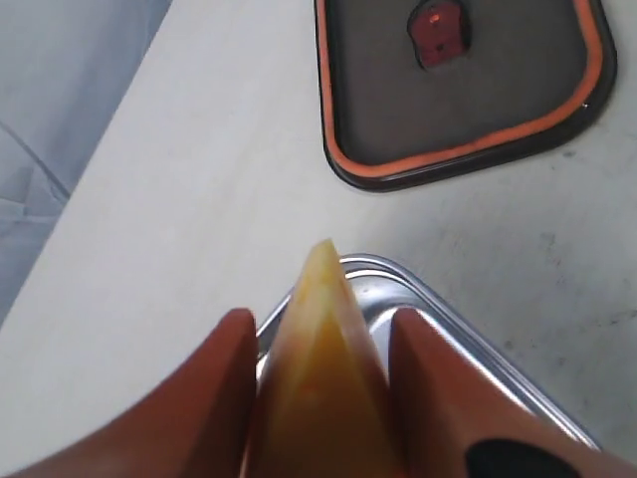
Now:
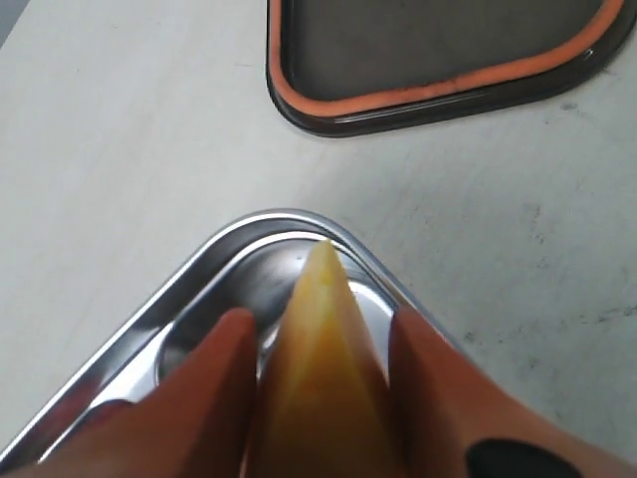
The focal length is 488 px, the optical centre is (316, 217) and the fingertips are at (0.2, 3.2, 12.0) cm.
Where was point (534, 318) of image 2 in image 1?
[559, 325]
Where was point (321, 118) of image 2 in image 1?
[370, 178]
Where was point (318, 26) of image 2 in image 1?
[361, 105]
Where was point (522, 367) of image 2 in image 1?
[552, 365]
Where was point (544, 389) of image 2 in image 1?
[572, 382]
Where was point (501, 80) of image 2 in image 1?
[510, 139]
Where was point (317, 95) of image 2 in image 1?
[365, 160]
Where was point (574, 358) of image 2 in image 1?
[594, 354]
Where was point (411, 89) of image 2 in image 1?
[438, 152]
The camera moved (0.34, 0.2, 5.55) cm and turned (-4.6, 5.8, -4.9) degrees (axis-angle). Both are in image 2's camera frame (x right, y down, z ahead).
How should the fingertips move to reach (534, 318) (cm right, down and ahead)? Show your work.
Match in image 1: (559, 325)
Lens distortion: small
Without the rotation = (559, 325) rotated by (4.6, -5.8, 4.9) degrees = (489, 298)
Disparity in x = 489 - 534 = -45 px
Pixels from centre = 489 - 316 = 173 px
Depth = (focal length * move right - pixels from centre * move ahead) / disparity = (488 * 0.34 - 173 * 5.55) / (-45) = (165.92 - 960.15) / (-45) = -794.23 / (-45) = 17.6 cm
Right of the camera = (x - centre x) * depth / focal length = (534 - 316) * 17.6 / 488 = 7.9 cm
Down from the camera = (y - centre y) * depth / focal length = (318 - 217) * 17.6 / 488 = 3.6 cm
From the fingertips = (right, down, depth) - fingertips = (7.9, 3.6, 17.6) - (0.2, 3.2, 12.0) = (7.7, 0.4, 5.6) cm
Between the fingers? no
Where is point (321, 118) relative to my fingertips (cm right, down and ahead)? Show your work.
Match in image 1: (370, 178)
Lens distortion: small
Without the rotation = (370, 178) rotated by (4.6, -5.8, 4.9) degrees = (326, 141)
Disparity in y = 141 - 118 = 23 px
Pixels from centre = 141 - 217 = -76 px
Depth = (focal length * move down - pixels from centre * move ahead) / disparity = (488 * 0.2 - (-76) * 5.55) / 23 = (97.6 - (-421.8)) / 23 = 519.4 / 23 = 22.6 cm
Right of the camera = (x - centre x) * depth / focal length = (321 - 316) * 22.6 / 488 = 0.2 cm
Down from the camera = (y - centre y) * depth / focal length = (118 - 217) * 22.6 / 488 = -4.6 cm
From the fingertips = (right, down, depth) - fingertips = (0.2, -4.6, 22.6) - (0.2, 3.2, 12.0) = (0.0, -7.8, 10.6) cm
Between the fingers? no
